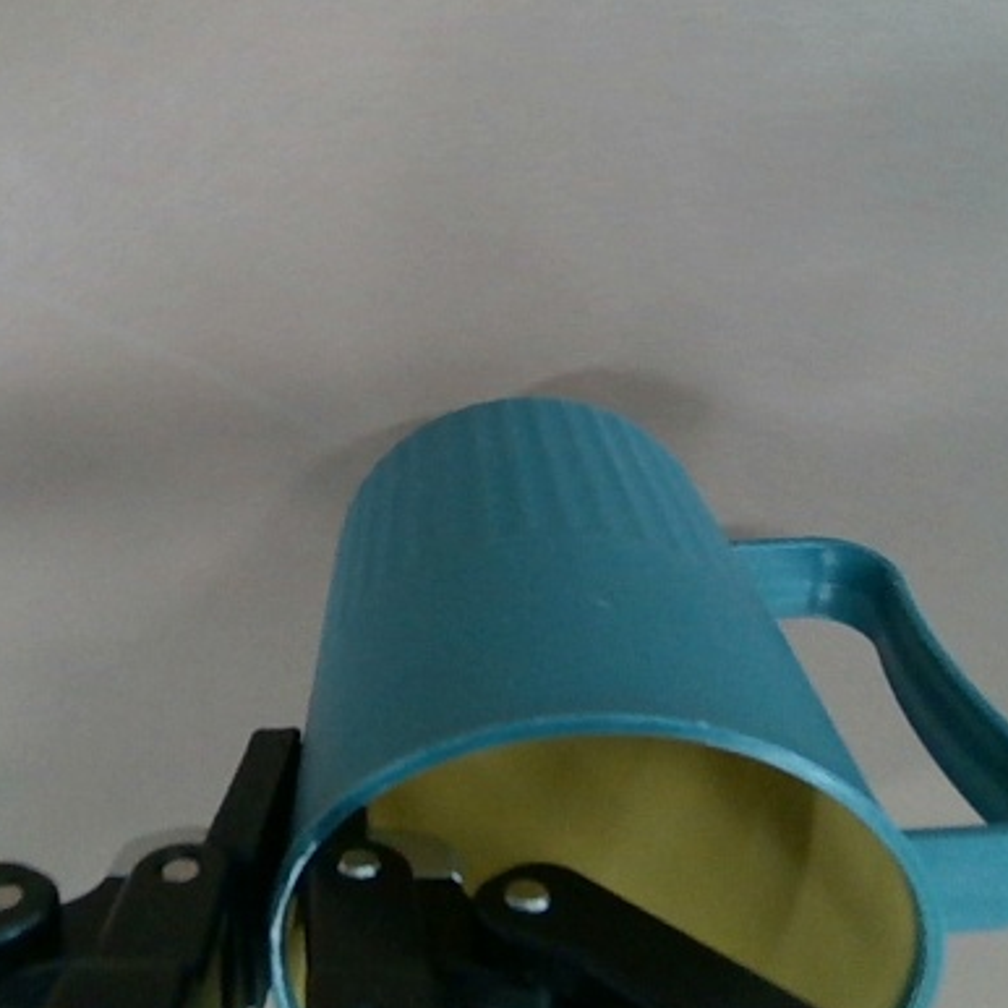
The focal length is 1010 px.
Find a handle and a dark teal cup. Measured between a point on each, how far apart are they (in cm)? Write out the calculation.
Handle: at (993, 868), depth ≈ 13.2 cm
Dark teal cup: at (562, 680), depth ≈ 12.0 cm
Difference in the image plane ≈ 6.6 cm
Depth difference = 13.2 - 12.0 = 1.2 cm
Distance = √(difference in the image plane² + depth difference²) = √(6.6² + 1.2²) = 6.7 cm
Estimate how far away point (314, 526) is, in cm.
24.3
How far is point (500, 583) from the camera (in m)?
0.141
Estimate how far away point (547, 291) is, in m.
0.219
